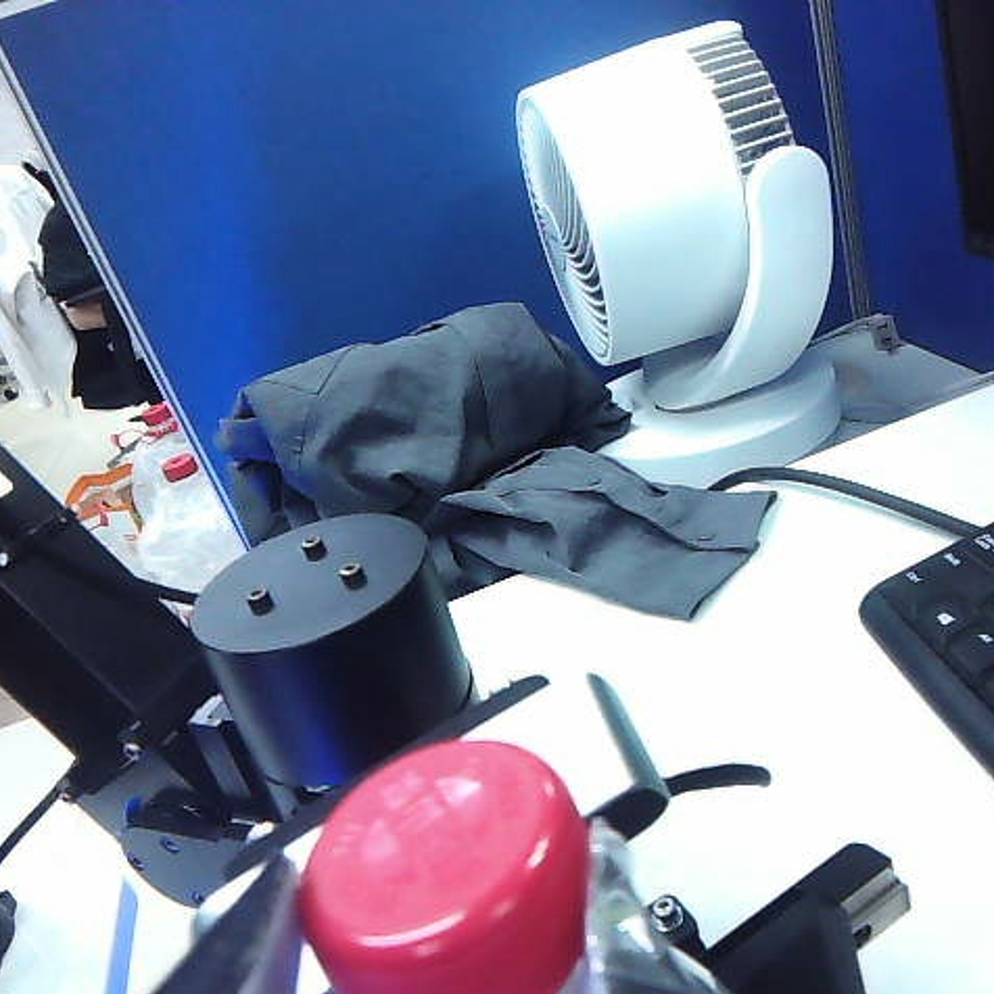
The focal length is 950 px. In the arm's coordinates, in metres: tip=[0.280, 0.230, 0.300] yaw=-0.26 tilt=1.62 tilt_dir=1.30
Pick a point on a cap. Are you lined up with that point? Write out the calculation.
Cap: at (454, 857)
Spot straight below the gripper: (441, 867)
Offset right in the image ≈ 0.002 m
Offset up in the image ≈ -0.001 m
Image right, in the arm's axes = (cos(yaw), sin(yaw)) = (cos(-0.26), sin(-0.26)) = (0.966, -0.257)
Image up, in the arm's axes = (-sin(yaw), cos(yaw)) = (0.257, 0.966)
Move = offset right * image right + offset up * image up = 0.002 * (0.966, -0.257) + (-0.001) * (0.257, 0.966) = (0.002, -0.001) m
Goal = tip + move = (0.280, 0.230) + (0.002, -0.001) = (0.282, 0.229) m
Length of the move = sqrt(0.002^2 + (-0.001)^2) = 0.002 m
Lined up (within 0.02 m)? 0.002 < 0.02, so yes
